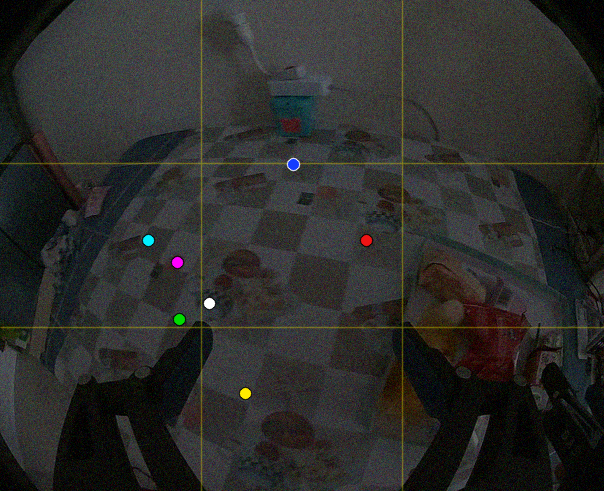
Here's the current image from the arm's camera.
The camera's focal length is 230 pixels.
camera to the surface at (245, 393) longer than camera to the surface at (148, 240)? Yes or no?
No.
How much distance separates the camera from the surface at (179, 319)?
25.1 cm.
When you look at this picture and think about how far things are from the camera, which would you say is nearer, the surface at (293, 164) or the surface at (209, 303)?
The surface at (209, 303).
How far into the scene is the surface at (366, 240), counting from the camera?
28.4 cm.
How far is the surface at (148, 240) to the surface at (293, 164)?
27.6 cm.
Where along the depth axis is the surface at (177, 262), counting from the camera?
29.3 cm.
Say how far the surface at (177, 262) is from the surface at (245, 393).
19.7 cm.
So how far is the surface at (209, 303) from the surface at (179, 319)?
4.6 cm.
